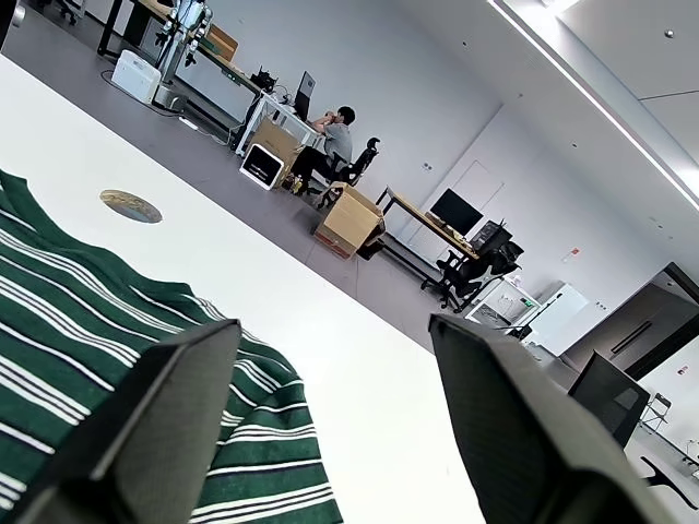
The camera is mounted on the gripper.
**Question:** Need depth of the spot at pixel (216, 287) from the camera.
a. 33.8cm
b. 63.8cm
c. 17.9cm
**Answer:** a

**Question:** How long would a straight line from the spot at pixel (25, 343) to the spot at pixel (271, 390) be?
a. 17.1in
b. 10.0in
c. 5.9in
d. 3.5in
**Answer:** c

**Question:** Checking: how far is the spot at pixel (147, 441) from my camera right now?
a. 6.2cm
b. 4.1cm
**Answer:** a

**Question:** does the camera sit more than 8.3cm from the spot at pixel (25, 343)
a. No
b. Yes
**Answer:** b

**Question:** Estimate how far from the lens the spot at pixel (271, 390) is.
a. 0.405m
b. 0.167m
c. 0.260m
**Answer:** c

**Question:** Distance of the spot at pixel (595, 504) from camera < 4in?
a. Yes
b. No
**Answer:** a

